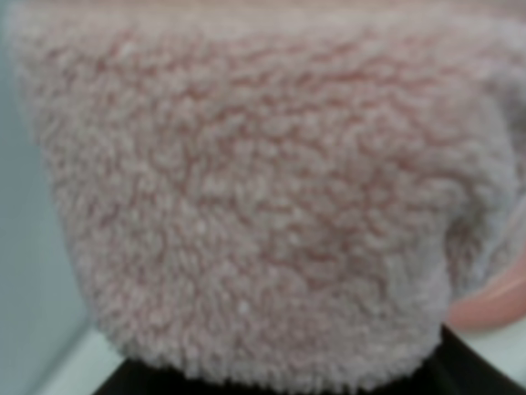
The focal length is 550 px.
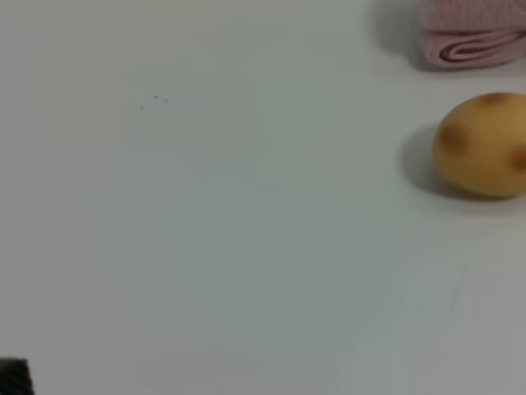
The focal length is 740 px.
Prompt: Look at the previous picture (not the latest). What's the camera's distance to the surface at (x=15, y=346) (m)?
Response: 0.433 m

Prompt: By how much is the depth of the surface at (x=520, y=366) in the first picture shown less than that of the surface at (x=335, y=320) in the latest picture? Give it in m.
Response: 0.082 m

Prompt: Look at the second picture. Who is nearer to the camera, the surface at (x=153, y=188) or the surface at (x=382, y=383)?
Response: the surface at (x=382, y=383)

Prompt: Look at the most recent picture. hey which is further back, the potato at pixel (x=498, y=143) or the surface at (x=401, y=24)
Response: the surface at (x=401, y=24)

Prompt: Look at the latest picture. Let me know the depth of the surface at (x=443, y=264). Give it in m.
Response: 0.430 m

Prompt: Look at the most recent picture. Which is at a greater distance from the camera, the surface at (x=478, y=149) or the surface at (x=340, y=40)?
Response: the surface at (x=340, y=40)

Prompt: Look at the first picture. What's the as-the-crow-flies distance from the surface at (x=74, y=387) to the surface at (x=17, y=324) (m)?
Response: 0.066 m

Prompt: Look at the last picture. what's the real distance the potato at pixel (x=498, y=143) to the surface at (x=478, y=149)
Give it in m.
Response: 0.012 m

